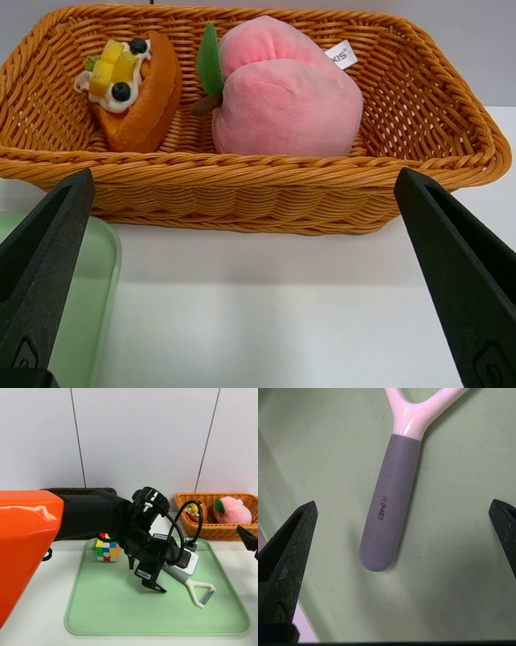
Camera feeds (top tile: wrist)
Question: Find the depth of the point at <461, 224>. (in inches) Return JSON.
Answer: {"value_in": 4.2}

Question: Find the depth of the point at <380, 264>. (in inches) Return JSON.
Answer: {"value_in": 11.0}

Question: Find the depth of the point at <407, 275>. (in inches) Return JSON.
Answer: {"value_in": 10.8}

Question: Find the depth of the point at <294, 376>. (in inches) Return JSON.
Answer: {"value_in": 8.4}

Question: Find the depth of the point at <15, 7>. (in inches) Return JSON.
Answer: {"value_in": 12.2}

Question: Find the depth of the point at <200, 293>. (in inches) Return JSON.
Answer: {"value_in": 9.6}

